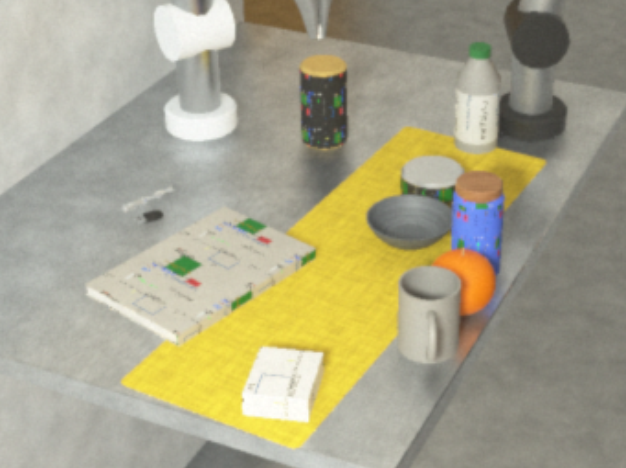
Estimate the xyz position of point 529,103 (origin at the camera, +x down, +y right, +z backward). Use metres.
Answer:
(-0.186, 0.310, -1.823)

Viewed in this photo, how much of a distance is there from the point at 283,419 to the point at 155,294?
0.259m

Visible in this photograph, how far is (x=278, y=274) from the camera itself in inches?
60.67

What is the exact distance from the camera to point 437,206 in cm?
163.6

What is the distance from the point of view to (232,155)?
5.973 ft

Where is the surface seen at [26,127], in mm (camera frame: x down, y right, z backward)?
(-144, -386, -1758)

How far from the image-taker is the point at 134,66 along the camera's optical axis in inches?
77.29

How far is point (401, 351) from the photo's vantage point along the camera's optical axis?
1.424 meters

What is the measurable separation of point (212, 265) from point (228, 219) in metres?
0.106

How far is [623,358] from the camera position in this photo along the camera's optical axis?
266.3 cm

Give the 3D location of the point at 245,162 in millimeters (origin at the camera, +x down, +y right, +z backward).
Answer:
(-100, -95, -1802)

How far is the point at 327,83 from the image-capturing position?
1.767 meters

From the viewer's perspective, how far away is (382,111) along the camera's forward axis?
1928 mm

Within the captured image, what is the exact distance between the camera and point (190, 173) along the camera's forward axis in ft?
5.836
